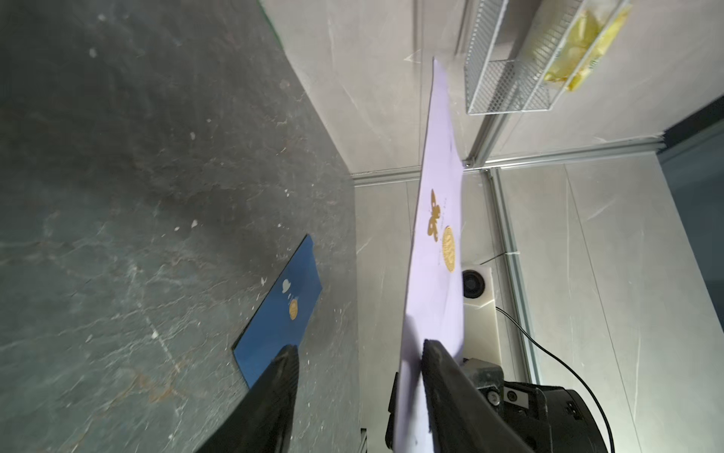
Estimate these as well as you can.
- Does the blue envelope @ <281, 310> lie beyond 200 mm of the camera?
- Yes
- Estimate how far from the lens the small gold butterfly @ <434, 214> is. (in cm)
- 11.9 cm
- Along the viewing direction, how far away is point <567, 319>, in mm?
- 706 mm
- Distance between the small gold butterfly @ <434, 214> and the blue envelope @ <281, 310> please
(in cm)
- 27.2 cm
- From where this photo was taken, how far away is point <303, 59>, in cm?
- 45.6 cm
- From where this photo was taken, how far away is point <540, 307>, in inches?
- 28.6 in
